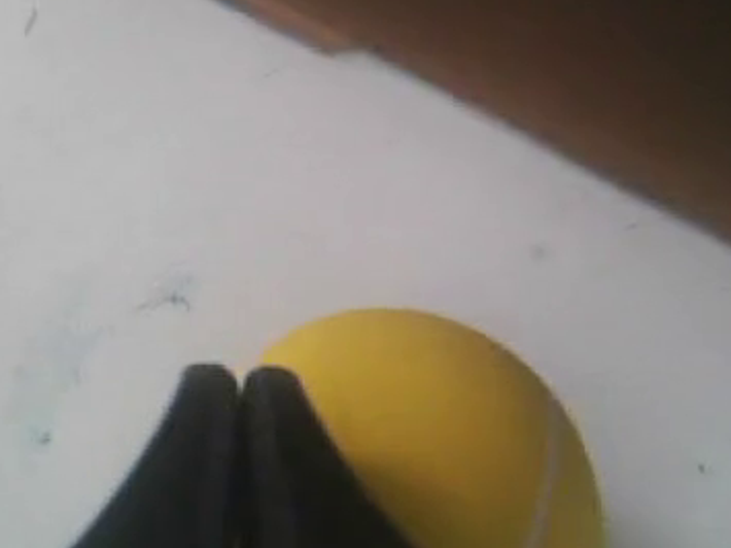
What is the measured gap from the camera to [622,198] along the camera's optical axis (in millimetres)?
217

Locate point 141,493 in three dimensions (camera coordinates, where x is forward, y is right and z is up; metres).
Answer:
(0.089, -0.020, -0.019)

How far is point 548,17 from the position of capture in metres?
0.229

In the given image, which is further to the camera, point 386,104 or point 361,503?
point 386,104

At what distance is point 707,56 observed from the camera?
22.8 cm

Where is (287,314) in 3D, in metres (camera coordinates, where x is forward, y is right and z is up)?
(0.197, -0.015, -0.008)

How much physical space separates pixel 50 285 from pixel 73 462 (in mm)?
35

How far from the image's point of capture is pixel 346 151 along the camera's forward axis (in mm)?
214

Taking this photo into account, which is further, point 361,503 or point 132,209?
point 132,209

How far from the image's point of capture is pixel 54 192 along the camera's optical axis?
0.664 ft

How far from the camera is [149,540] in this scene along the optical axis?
0.081 metres

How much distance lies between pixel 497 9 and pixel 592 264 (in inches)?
2.46

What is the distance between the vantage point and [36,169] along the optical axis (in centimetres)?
20.4

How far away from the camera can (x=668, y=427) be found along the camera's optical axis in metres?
0.198

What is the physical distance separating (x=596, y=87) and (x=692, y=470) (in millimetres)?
81

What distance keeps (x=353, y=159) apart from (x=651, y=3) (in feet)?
0.255
